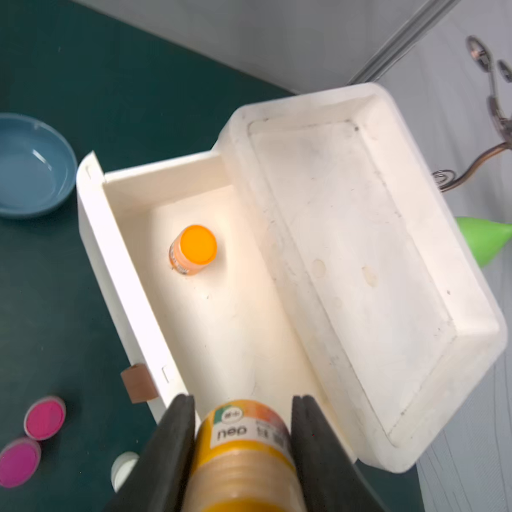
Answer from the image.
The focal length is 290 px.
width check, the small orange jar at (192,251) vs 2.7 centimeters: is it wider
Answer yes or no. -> yes
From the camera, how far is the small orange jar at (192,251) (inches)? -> 9.3
